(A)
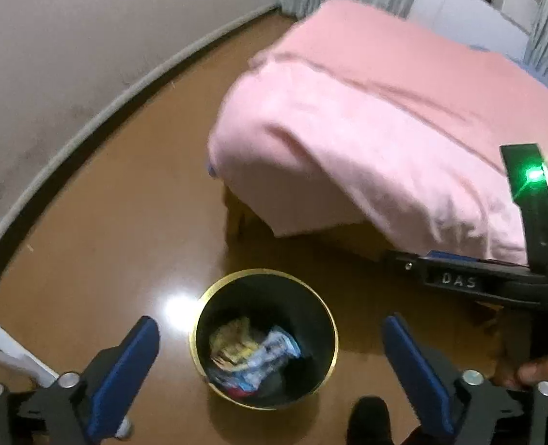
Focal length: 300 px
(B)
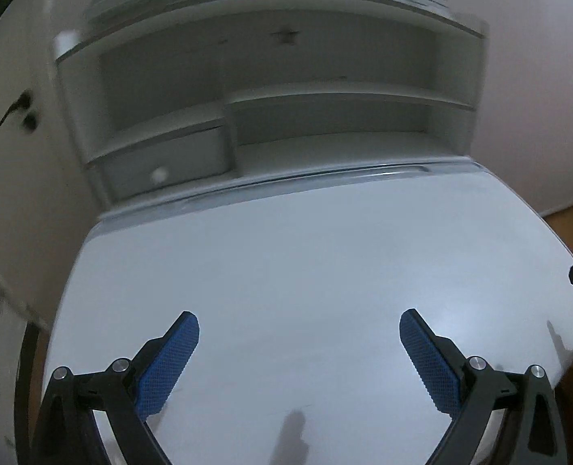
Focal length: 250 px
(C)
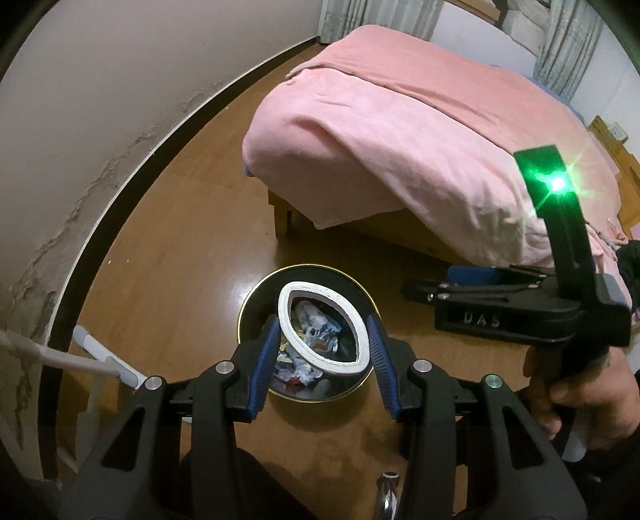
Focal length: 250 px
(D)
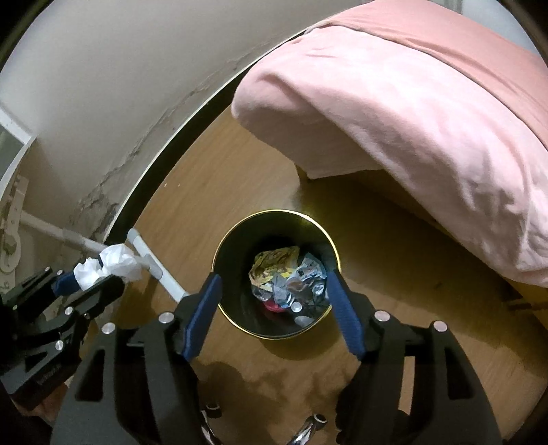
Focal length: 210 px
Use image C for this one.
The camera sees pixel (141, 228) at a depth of 26.9 in.
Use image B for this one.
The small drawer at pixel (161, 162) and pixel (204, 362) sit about 12.7 in from each other.
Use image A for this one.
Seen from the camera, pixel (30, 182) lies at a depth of 25.5 in.
